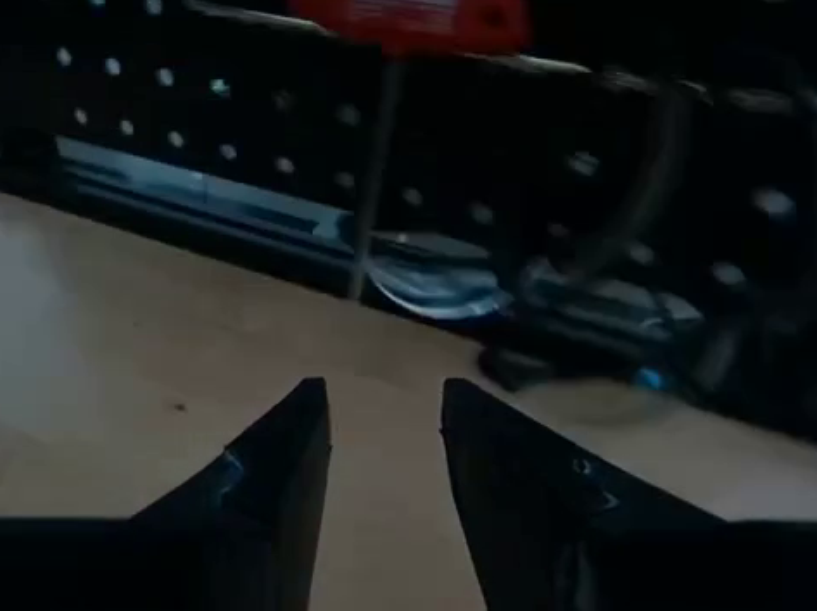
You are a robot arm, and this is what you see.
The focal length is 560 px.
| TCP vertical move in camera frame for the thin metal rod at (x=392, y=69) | up |
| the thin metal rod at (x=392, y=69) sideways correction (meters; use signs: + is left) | -0.013 |
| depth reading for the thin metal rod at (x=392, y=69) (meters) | 0.222 |
